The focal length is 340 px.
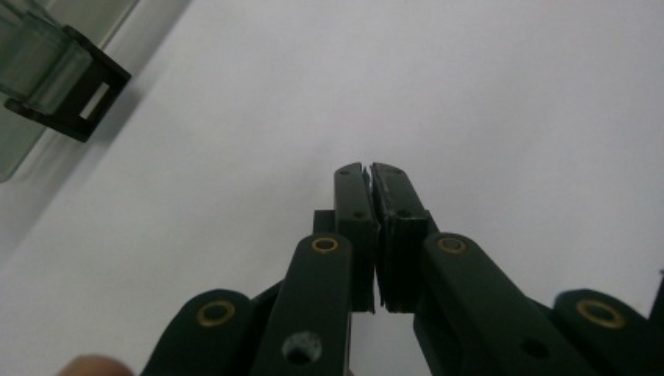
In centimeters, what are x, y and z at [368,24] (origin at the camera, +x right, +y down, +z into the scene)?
(1.5, -6.6, 13.6)

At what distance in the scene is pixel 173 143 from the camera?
0.394 feet

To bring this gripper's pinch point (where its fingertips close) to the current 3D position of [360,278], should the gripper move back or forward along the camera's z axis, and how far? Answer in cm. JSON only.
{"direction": "back", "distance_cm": 3.1}

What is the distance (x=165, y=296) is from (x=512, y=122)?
0.15m

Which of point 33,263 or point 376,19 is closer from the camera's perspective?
point 33,263

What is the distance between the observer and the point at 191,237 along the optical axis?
4.67 inches

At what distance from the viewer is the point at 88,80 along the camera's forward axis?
0.332ft

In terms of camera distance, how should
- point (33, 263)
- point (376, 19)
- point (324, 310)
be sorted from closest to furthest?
point (324, 310), point (33, 263), point (376, 19)

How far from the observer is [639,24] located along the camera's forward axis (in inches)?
6.22

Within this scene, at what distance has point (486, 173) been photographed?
139mm

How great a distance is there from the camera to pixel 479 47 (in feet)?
0.47

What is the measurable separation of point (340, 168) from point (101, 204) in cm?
8.3

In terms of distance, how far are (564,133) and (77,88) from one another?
183mm

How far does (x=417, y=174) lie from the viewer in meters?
0.13

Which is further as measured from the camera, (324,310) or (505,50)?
(505,50)

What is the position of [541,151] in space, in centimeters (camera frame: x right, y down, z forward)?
(8.9, -1.6, 14.5)

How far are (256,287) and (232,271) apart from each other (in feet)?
0.03

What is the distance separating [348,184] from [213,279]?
0.06 metres

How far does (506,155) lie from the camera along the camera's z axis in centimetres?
14.2

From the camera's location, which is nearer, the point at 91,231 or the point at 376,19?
the point at 91,231

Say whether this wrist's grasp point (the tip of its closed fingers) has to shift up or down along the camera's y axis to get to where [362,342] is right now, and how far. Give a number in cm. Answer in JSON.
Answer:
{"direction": "down", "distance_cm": 5.6}

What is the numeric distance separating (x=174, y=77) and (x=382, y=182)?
0.09m

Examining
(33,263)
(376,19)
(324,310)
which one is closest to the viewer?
(324,310)

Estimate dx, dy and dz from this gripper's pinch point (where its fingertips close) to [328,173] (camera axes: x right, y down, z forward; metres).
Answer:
(-0.011, -0.008, 0.017)

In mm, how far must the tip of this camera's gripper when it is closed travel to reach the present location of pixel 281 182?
32

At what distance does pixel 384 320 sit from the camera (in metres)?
0.13

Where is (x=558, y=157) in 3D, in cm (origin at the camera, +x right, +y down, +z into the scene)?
(9.8, -1.3, 14.6)
